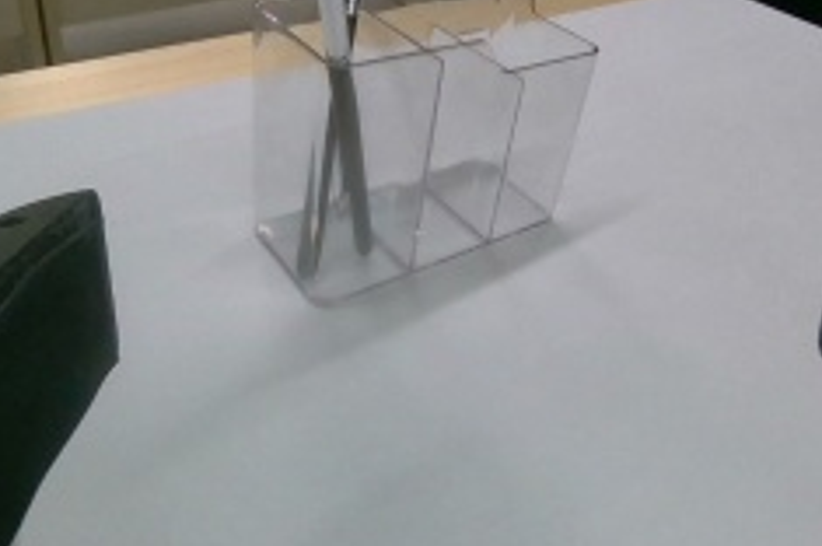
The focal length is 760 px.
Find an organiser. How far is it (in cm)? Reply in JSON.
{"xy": [459, 82], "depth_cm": 26.4}
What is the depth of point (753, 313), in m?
0.309
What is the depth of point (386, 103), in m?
0.249
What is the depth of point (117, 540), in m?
0.203
